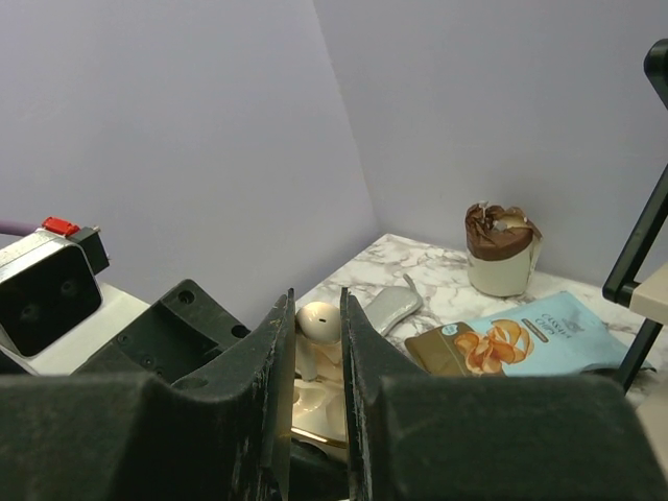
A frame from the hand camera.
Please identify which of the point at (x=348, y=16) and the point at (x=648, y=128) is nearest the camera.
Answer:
point at (x=648, y=128)
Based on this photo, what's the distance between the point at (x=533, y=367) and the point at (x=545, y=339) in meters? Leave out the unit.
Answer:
0.054
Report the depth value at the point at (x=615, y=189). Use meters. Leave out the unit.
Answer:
0.601
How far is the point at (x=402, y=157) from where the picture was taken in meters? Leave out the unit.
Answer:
0.883
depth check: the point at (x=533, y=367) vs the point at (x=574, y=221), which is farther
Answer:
point at (x=574, y=221)
